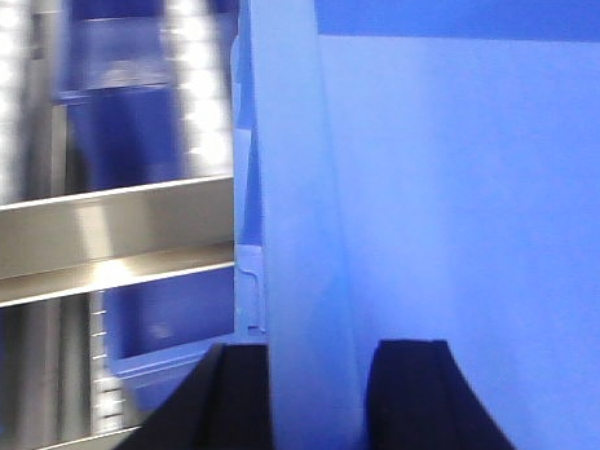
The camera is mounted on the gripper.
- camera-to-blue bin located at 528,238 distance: 12 in.
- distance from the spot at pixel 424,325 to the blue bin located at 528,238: 3 in.
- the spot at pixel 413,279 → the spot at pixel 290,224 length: 7 in.
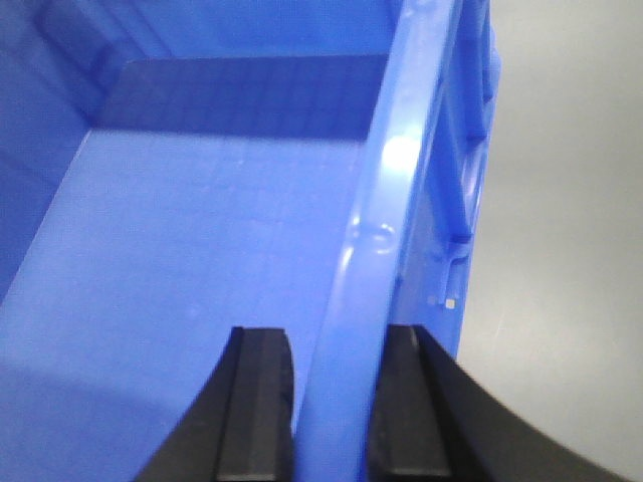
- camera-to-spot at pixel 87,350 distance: 12 in.
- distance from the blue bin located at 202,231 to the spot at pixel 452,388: 10 in.
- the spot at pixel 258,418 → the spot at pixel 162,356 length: 10 in.
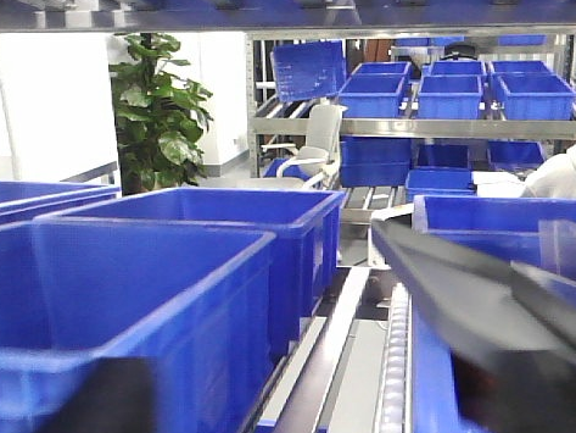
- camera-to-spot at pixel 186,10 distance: 38 in.
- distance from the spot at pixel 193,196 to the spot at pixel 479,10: 22 in.
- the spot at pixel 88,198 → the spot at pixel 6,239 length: 18 in.
